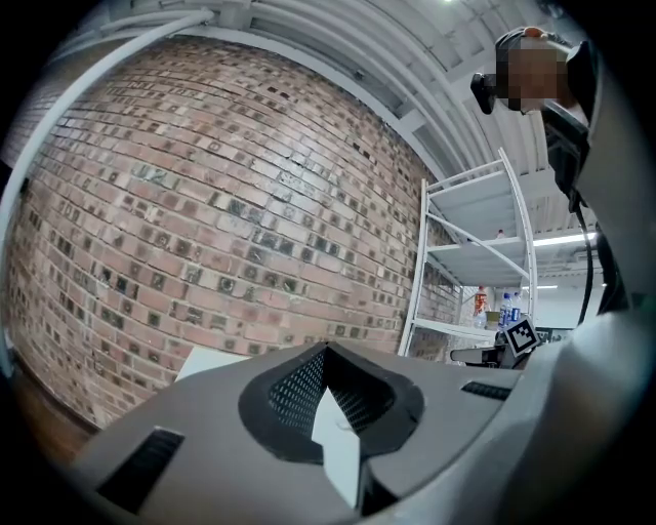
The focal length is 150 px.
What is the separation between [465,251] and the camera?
2.289ft

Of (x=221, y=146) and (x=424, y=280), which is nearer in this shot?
(x=221, y=146)

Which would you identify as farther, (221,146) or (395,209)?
(395,209)

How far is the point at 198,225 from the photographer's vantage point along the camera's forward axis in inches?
15.43

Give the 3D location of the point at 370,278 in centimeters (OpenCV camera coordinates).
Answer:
(19.9, 8.5, 70.8)

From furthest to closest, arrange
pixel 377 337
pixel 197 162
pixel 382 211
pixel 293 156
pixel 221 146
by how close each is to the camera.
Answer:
1. pixel 382 211
2. pixel 377 337
3. pixel 293 156
4. pixel 221 146
5. pixel 197 162

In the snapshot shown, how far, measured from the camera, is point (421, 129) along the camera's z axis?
1.066m

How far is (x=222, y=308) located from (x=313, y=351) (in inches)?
18.17

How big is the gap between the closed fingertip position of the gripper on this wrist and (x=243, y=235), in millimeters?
469

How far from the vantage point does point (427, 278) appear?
38.91 inches

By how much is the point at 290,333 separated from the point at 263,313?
12.2 centimetres

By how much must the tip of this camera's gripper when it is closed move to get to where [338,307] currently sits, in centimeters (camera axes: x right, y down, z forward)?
(3.5, 13.8, 50.3)

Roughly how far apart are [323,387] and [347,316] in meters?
0.567

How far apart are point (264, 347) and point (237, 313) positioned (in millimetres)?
149

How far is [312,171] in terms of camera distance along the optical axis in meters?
0.599

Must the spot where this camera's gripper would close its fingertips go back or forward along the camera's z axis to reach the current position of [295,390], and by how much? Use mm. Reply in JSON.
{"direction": "back", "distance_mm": 45}

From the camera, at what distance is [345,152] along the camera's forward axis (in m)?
0.700

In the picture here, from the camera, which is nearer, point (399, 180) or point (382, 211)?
point (382, 211)

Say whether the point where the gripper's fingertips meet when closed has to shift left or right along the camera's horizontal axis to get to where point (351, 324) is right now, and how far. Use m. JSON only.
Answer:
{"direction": "right", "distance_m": 0.091}

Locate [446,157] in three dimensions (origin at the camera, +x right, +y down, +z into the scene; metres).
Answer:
(1.249, -1.089, 1.218)

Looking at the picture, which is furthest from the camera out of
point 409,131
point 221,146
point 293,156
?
point 409,131

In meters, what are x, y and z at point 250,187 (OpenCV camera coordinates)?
(-0.270, -0.256, 0.478)

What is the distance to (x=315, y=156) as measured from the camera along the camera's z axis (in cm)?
61.1

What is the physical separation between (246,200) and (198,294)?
340 mm

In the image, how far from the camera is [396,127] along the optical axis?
1007 millimetres

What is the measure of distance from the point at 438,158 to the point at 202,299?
7.122 ft

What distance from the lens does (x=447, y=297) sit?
46.45 inches
